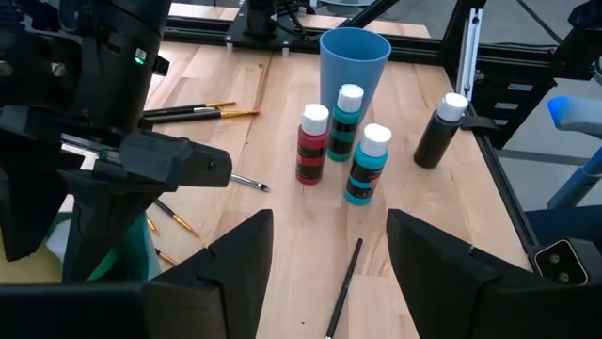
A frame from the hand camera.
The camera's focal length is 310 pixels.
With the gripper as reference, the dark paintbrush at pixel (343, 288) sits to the right.
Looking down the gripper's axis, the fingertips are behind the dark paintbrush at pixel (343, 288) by 5 inches.
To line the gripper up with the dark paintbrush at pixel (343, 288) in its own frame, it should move 1 inch to the right and 6 inches down.
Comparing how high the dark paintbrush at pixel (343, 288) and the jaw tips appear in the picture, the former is lower.
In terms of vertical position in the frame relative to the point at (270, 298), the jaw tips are further up.
